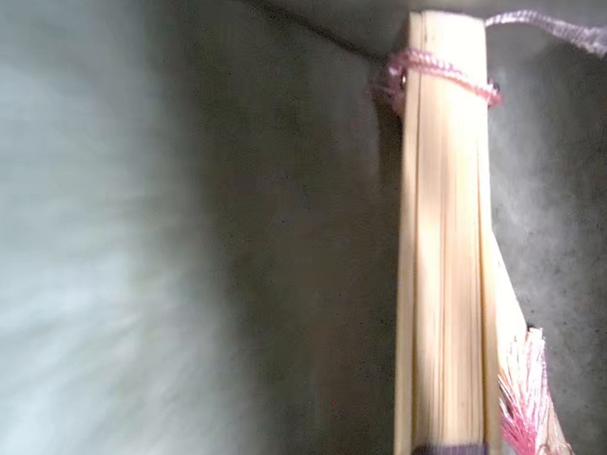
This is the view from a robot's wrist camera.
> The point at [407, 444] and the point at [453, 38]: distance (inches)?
3.7 inches or so.
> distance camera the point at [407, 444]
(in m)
Approximately 0.082 meters.
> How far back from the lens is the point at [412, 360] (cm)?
Looks like 8.6 centimeters.
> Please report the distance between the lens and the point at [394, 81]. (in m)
Its depth is about 0.107 meters.
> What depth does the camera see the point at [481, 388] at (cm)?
Maybe 8.1 centimeters.
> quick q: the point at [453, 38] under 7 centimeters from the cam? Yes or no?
no
